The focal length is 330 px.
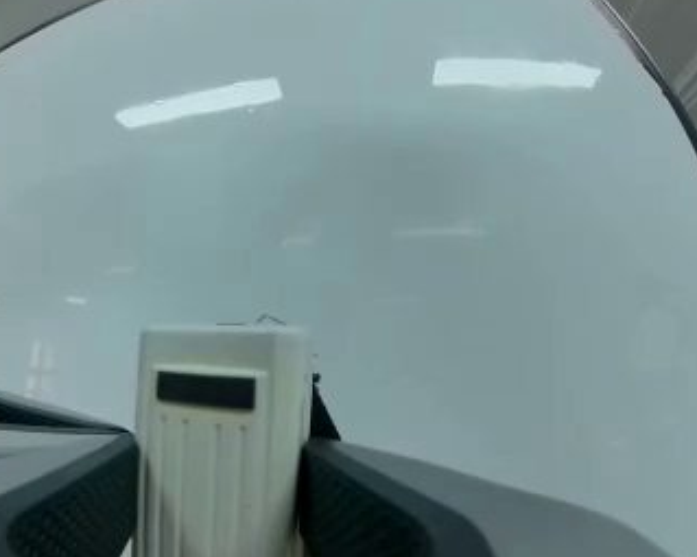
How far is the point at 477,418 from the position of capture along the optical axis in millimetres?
243

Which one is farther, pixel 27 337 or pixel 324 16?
pixel 324 16

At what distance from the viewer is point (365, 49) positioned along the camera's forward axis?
32.1 cm

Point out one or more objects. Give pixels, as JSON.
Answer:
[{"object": "eraser", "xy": [221, 444]}]

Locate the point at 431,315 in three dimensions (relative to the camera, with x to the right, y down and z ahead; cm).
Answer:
(6.2, 2.7, 25.8)

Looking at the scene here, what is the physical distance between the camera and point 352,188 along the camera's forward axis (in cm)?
27.8

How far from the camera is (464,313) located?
0.261 metres

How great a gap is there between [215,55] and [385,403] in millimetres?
390

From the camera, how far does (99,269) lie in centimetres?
24.1

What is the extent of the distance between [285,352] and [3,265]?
383 millimetres

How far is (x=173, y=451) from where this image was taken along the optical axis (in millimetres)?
77

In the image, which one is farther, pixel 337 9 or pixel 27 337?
pixel 337 9

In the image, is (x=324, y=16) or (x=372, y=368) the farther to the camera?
(x=324, y=16)

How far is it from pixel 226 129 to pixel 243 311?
0.584 feet

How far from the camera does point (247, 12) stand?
33.6 cm

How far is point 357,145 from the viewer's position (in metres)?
0.289

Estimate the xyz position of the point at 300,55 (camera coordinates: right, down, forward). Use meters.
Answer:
(-0.035, -0.236, 0.316)

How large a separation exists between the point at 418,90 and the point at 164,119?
0.840 ft
